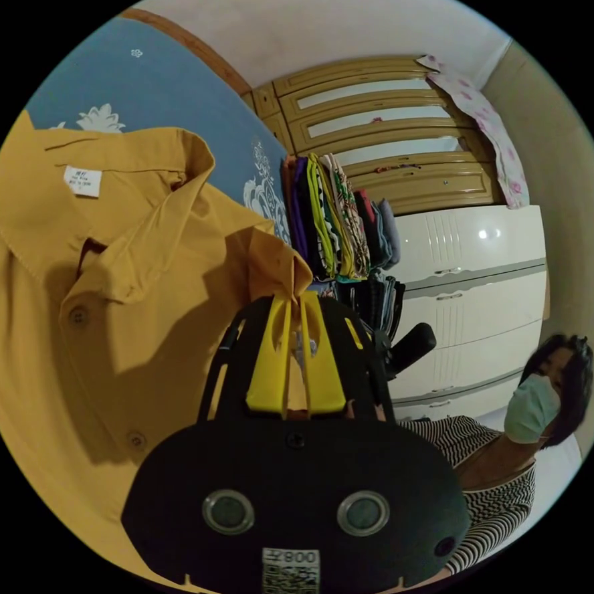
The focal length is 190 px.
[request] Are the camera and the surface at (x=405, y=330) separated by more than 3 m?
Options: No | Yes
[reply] No
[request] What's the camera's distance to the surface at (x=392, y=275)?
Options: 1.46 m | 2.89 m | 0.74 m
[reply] 1.46 m
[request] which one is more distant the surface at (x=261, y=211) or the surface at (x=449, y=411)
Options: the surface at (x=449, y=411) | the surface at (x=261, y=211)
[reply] the surface at (x=449, y=411)
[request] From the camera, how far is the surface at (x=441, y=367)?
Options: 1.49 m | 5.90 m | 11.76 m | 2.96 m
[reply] 1.49 m
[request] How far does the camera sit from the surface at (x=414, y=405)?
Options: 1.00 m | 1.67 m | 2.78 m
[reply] 1.67 m
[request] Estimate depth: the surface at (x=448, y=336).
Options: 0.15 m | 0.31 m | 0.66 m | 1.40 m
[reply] 1.40 m
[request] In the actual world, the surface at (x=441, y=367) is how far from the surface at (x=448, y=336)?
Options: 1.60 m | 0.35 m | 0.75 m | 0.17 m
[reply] 0.35 m
